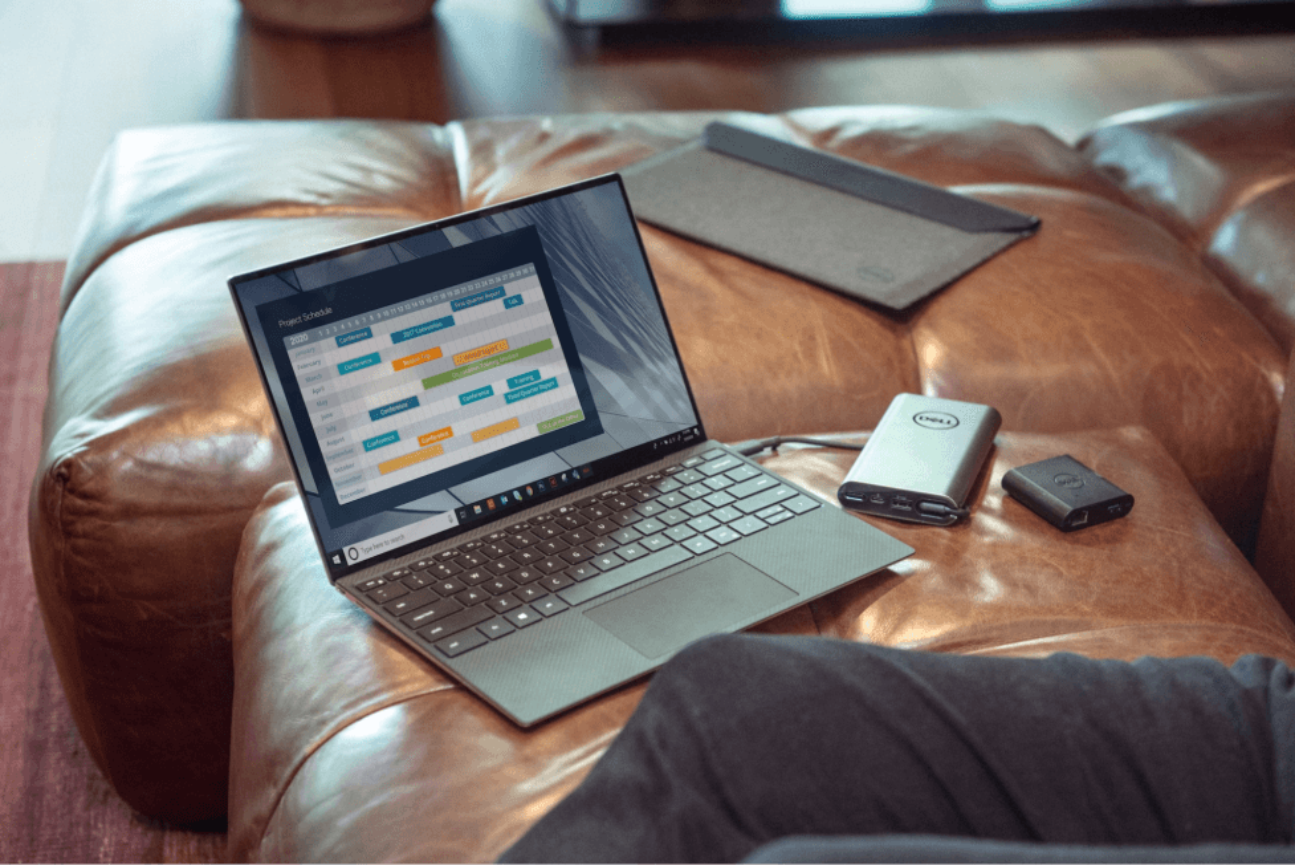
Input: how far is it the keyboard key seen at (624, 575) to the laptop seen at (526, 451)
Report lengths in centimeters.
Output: approximately 11.0 centimeters
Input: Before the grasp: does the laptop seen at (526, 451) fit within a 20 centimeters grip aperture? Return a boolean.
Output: false
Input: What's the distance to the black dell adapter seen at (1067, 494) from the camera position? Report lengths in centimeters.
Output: approximately 109.8 centimeters
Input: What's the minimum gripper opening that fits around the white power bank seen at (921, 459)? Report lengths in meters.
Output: approximately 0.083 meters
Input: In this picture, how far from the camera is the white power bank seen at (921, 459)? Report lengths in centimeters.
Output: approximately 112.2 centimeters
